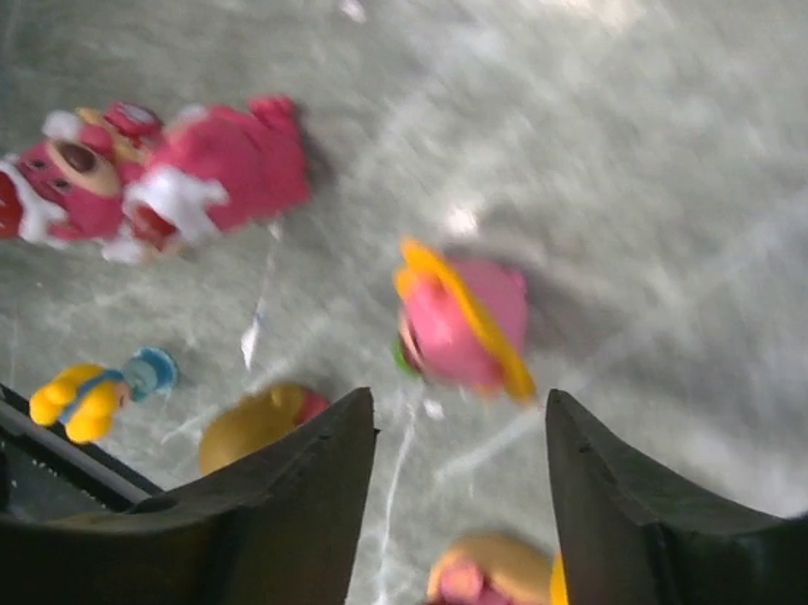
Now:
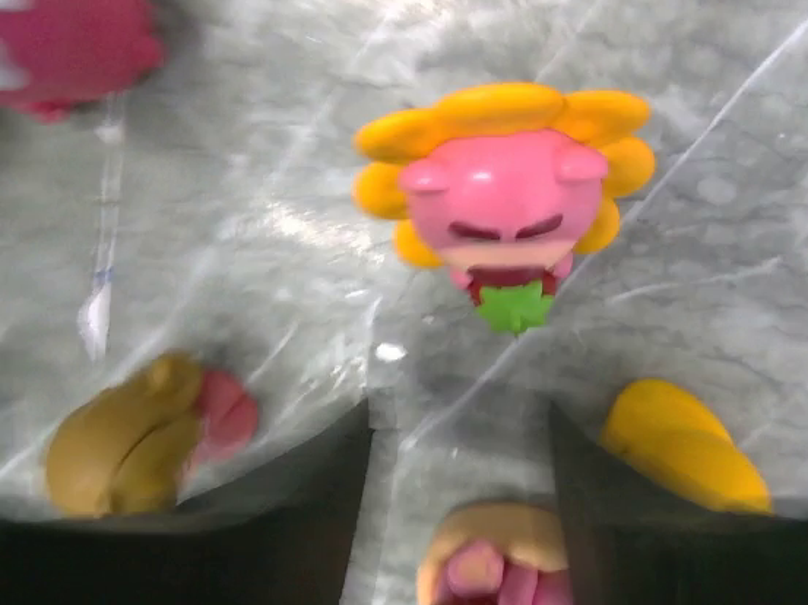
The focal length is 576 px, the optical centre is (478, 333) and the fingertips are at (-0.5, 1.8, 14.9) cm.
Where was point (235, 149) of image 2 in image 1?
[347, 254]
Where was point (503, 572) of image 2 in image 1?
[481, 588]
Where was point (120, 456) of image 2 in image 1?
[243, 443]
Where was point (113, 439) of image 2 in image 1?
[241, 431]
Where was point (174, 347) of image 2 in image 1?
[293, 373]
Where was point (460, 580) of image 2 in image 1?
[449, 586]
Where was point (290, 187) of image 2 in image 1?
[377, 284]
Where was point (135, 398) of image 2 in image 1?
[260, 409]
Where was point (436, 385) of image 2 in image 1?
[462, 438]
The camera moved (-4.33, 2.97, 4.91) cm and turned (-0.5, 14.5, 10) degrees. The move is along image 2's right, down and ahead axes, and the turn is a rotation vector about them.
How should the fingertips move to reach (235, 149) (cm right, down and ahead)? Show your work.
Same point in image 1: (347, 254)
Lens distortion: small
With the camera's turn undone = (347, 254) rotated by (0.5, -14.5, -10) degrees = (167, 281)
Shift in y = 281 - 149 = 132 px
Pixels from centre = 281 - 333 = -52 px
Depth = (focal length · move down - pixels from centre · move ahead) / shift = (576 · 2.97 - (-52) · 4.91) / 132 = (1710.72 - (-255.32)) / 132 = 1966.04 / 132 = 14.9 cm
Right of the camera = (x - centre x) · depth / focal length = (235 - 478) · 14.9 / 576 = -6.3 cm
Down from the camera = (y - centre y) · depth / focal length = (149 - 333) · 14.9 / 576 = -4.8 cm
From the fingertips = (right, down, depth) - fingertips = (-6.3, -4.8, 14.9) - (-0.5, 1.8, 14.9) = (-5.8, -6.6, 0.0) cm
Would the fingertips close on that exact spot? no
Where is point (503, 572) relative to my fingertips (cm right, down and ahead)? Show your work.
Same point in image 1: (481, 588)
Lens distortion: small
With the camera's turn undone = (481, 588) rotated by (0.5, -14.5, -10) degrees = (379, 596)
Shift in x = 379 - 503 = -124 px
Pixels from centre = 379 - 478 = -99 px
Depth = (focal length · move right - pixels from centre · move ahead) / shift = (576 · (-4.33) - (-99) · 4.91) / (-124) = (-2494.08 - (-486.09)) / (-124) = -2007.99 / (-124) = 16.2 cm
Right of the camera = (x - centre x) · depth / focal length = (503 - 478) · 16.2 / 576 = 0.7 cm
Down from the camera = (y - centre y) · depth / focal length = (572 - 333) · 16.2 / 576 = 6.7 cm
From the fingertips = (right, down, depth) - fingertips = (0.7, 6.7, 16.2) - (-0.5, 1.8, 14.9) = (1.2, 4.9, 1.3) cm
Would the fingertips close on that exact spot? no
